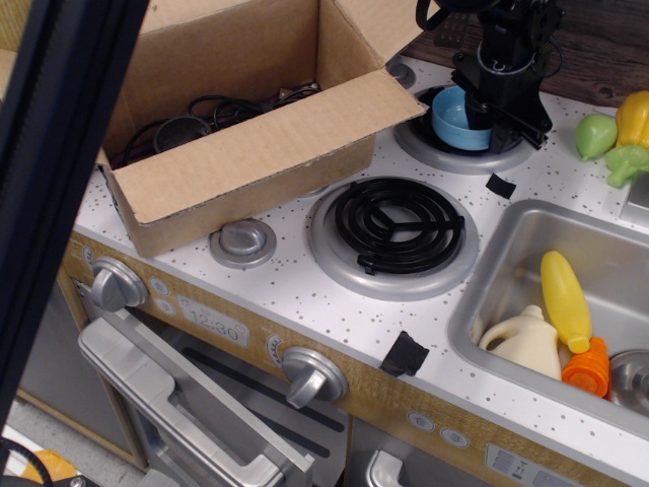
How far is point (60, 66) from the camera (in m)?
0.153
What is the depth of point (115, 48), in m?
0.162
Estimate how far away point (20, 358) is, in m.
0.185
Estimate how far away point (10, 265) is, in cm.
16.7
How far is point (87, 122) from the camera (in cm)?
16.6
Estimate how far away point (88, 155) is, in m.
0.171
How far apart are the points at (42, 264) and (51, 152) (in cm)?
3.4
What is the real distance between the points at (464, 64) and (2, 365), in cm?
42.7
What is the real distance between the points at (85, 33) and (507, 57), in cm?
34.9
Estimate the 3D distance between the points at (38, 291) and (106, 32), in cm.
7.6
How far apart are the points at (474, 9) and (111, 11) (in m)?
0.231
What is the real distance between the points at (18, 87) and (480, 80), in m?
0.391
